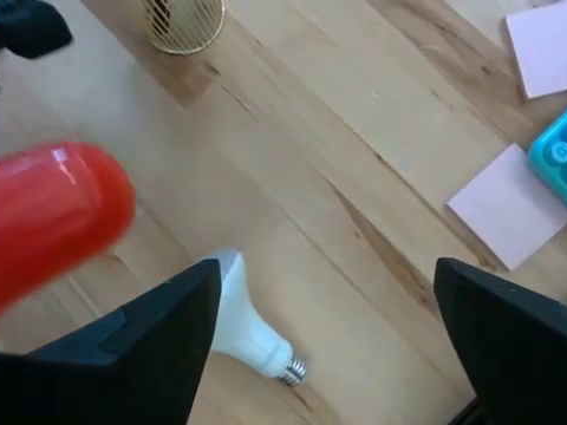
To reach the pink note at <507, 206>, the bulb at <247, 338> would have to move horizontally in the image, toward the right.
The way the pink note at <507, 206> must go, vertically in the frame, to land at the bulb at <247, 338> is down.
